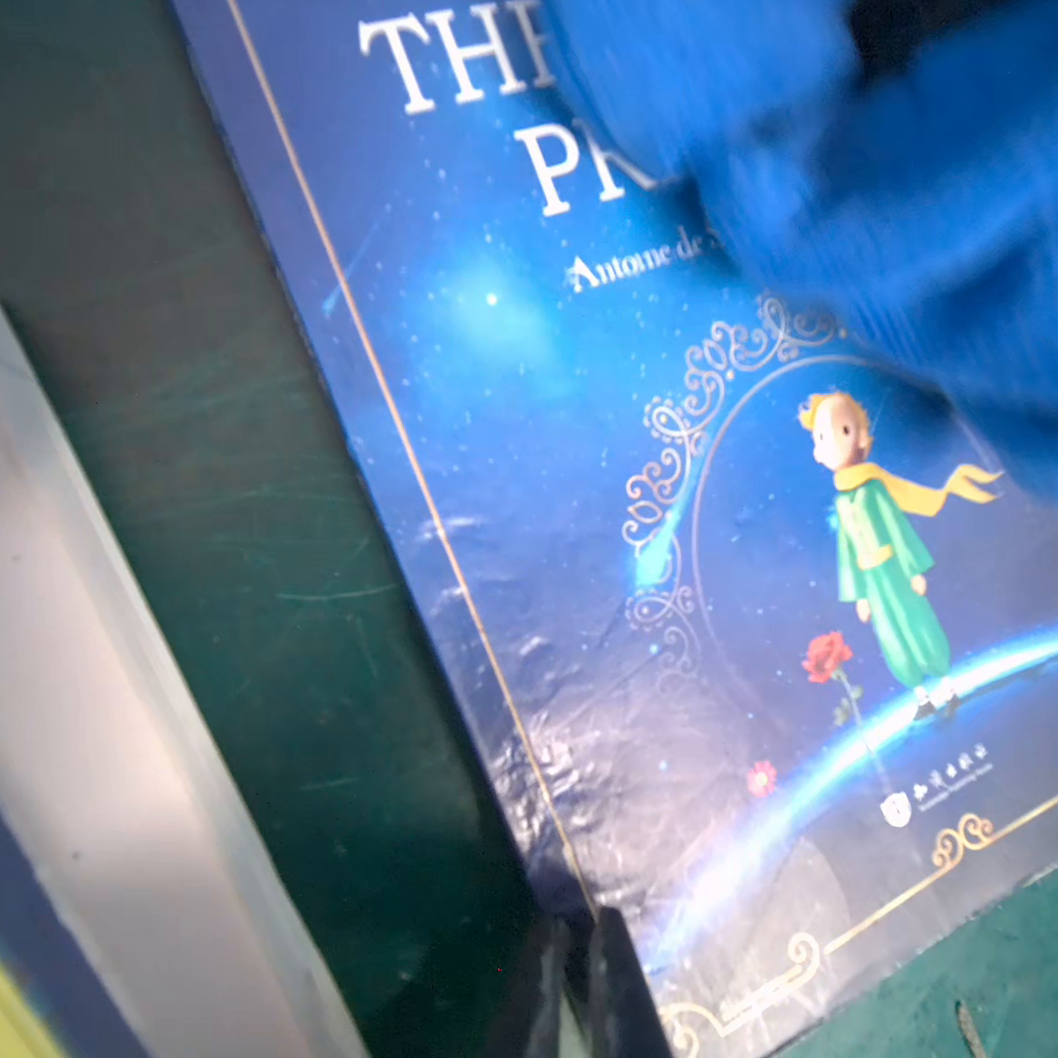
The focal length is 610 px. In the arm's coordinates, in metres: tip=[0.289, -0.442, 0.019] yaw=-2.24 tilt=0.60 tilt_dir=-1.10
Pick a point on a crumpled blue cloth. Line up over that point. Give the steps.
Crumpled blue cloth: at (1035, 231)
Going straight down, the gripper lands at: (585, 892)
Gap right in the picture ≈ 0.051 m
Gap up in the picture ≈ 0.087 m
Picture right, in the arm's axes = (cos(yaw), sin(yaw)) = (cos(-2.24), sin(-2.24)) = (-0.620, -0.784)
Picture up, in the arm's axes = (-sin(yaw), cos(yaw)) = (0.784, -0.620)
Move = gap right * picture right + gap up * picture up = 0.051 * (-0.620, -0.784) + 0.087 * (0.784, -0.620) = (0.037, -0.094) m
Target = tip + move = (0.289, -0.442) + (0.037, -0.094) = (0.326, -0.536) m
Distance to move = sqrt(0.037^2 + (-0.094)^2) = 0.101 m
Already lined up (within 0.02 m)? 0.101 >= 0.02, so no
